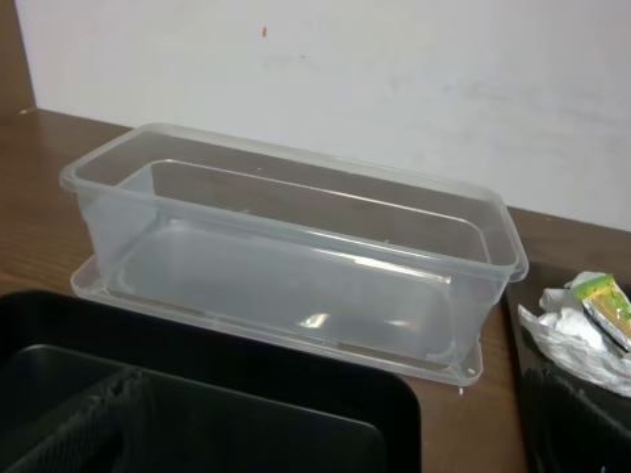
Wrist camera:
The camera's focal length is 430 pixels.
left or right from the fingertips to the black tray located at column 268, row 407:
left
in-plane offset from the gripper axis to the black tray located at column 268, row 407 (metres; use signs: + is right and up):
-0.04, -0.14
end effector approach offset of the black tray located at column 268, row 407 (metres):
0.13
